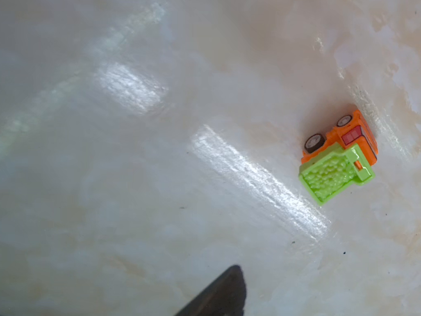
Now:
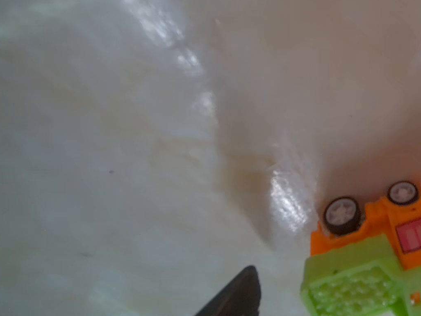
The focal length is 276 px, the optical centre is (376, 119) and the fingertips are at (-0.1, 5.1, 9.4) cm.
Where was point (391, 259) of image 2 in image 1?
[339, 148]
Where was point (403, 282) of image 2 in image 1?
[347, 156]
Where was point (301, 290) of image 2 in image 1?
[299, 177]
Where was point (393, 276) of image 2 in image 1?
[341, 155]
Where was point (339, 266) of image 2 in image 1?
[315, 161]
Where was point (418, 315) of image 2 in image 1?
[364, 176]
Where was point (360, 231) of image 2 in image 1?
[324, 145]
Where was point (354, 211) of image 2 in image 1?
[320, 138]
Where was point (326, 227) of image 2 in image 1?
[307, 150]
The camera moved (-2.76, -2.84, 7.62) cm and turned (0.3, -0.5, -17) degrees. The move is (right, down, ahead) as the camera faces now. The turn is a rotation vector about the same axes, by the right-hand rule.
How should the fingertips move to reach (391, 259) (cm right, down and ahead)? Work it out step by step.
Match in image 1: (339, 148)
Lens distortion: small
Corrected for the turn = (339, 148) rotated by (-0.3, 0.5, 17) degrees = (334, 138)
Parallax in y = 138 - 259 = -121 px
Pixels from centre = 138 - 119 = 19 px
Depth = (focal length * move down - pixels from centre * move ahead) / parallax = (276 * (-2.84) - 19 * 7.62) / (-121) = (-783.84 - 144.78) / (-121) = -928.62 / (-121) = 7.7 cm
Right of the camera: about 0.4 cm
Down from the camera: about 3.6 cm
From the fingertips = (right, down, depth) - fingertips = (0.4, 3.6, 7.7) - (-0.1, 5.1, 9.4) = (0.5, -1.5, -1.7) cm
Between the fingers? no
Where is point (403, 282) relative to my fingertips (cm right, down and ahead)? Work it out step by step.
Match in image 1: (347, 156)
Lens distortion: small
Corrected for the turn = (347, 156) rotated by (-0.3, 0.5, 17) degrees = (340, 148)
Parallax in y = 148 - 282 = -134 px
Pixels from centre = 148 - 119 = 29 px
Depth = (focal length * move down - pixels from centre * move ahead) / parallax = (276 * (-2.84) - 29 * 7.62) / (-134) = (-783.84 - 220.98) / (-134) = -1004.82 / (-134) = 7.5 cm
Right of the camera: about 0.7 cm
Down from the camera: about 4.1 cm
From the fingertips = (right, down, depth) - fingertips = (0.7, 4.1, 7.5) - (-0.1, 5.1, 9.4) = (0.8, -1.0, -1.9) cm
Between the fingers? maybe
